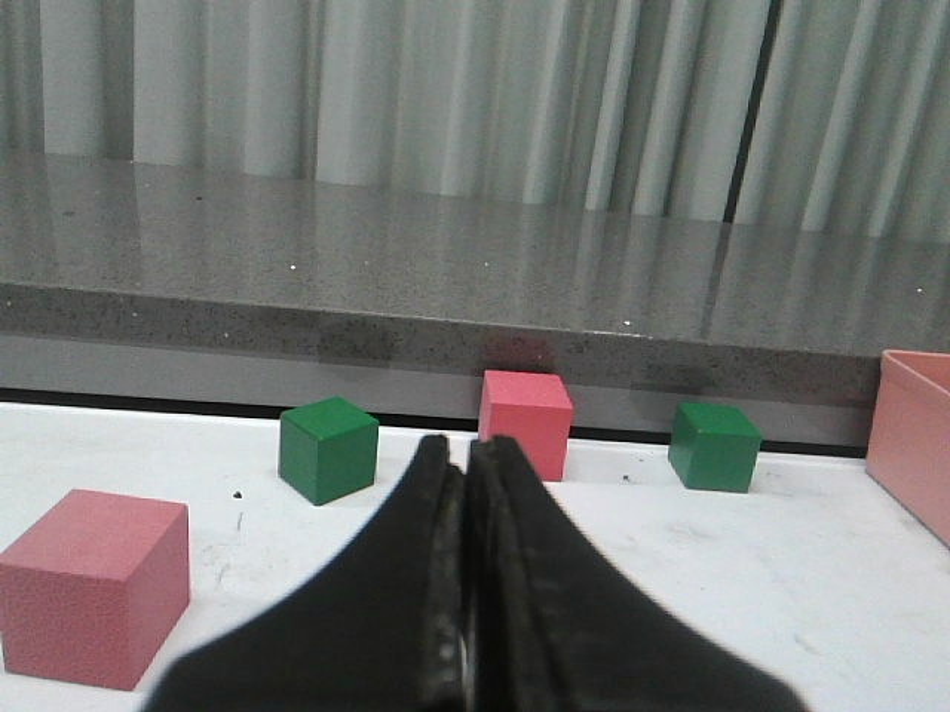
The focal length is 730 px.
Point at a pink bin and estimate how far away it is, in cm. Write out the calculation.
Pixel: (909, 448)
Endpoints: (908, 352), (908, 509)
Apparent span = 509 - 352 = 157 px
Real span ≈ 12.5 cm
Distance from the camera = focal length * real span / apparent span = 730 * 12.5 / 157 = 58.1 cm
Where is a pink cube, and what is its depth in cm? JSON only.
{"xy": [94, 579], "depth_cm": 30.9}
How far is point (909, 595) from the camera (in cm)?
45.1
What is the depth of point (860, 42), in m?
1.100
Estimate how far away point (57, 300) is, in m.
0.546
